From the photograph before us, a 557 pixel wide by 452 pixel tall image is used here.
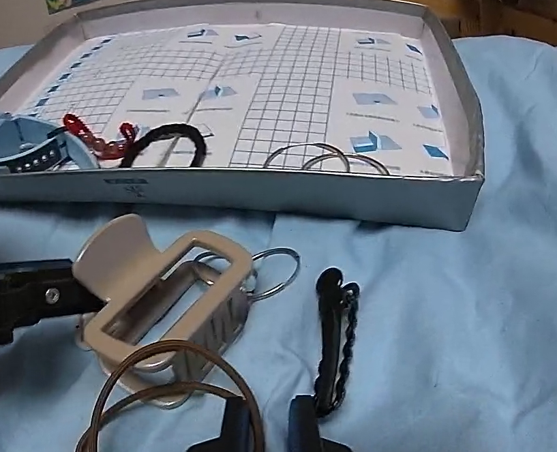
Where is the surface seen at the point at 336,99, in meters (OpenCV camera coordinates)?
(0.037, -0.082, 0.260)

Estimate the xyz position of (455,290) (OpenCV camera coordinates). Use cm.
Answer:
(6.2, 2.1, 13.6)

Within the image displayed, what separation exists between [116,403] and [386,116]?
0.215m

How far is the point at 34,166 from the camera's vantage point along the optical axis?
0.227 m

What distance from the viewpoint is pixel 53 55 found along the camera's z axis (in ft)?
1.145

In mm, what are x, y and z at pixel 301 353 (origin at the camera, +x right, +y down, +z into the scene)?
(7, 39, 125)

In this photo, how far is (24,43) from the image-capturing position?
45.22 inches

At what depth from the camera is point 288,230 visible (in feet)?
0.606

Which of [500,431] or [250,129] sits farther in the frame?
[250,129]

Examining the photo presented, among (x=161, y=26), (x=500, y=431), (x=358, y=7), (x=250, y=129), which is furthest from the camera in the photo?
(x=161, y=26)

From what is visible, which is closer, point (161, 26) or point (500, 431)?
point (500, 431)

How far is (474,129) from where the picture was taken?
0.196 m

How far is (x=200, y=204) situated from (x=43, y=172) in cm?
8.8

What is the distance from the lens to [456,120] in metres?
0.229

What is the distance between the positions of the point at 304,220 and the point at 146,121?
0.455 feet

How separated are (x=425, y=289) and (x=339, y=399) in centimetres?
5.5

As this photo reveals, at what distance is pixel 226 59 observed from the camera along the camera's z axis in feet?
1.018

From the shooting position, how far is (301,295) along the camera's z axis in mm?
146

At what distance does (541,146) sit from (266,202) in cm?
13.8

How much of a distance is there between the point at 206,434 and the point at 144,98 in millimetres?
240

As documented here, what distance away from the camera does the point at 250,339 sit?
0.134m

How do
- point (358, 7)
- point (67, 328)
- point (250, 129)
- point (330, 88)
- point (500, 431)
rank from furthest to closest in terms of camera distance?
point (358, 7)
point (330, 88)
point (250, 129)
point (67, 328)
point (500, 431)

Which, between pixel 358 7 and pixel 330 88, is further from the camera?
pixel 358 7
